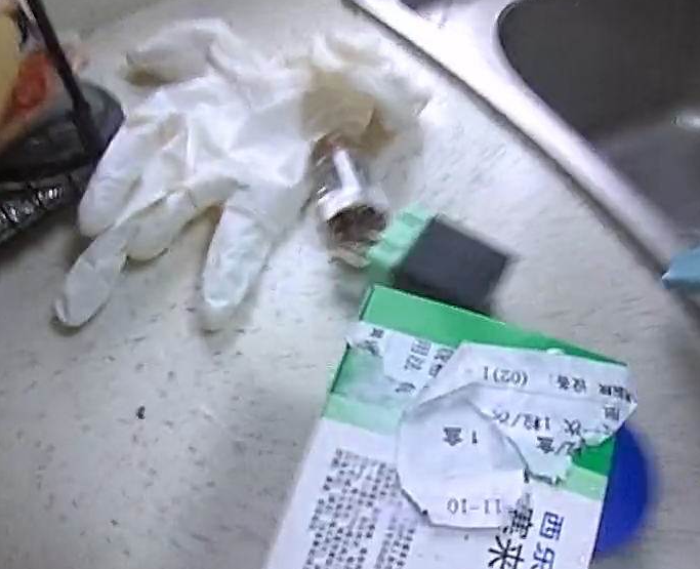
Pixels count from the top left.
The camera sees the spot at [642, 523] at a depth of 145 mm.
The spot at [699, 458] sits 155 mm from the camera.
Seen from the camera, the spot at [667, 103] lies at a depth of 473 mm.
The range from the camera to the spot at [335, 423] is 120 mm.
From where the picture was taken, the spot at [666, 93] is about 463 mm away.
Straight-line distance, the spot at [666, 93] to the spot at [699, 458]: 408 mm.
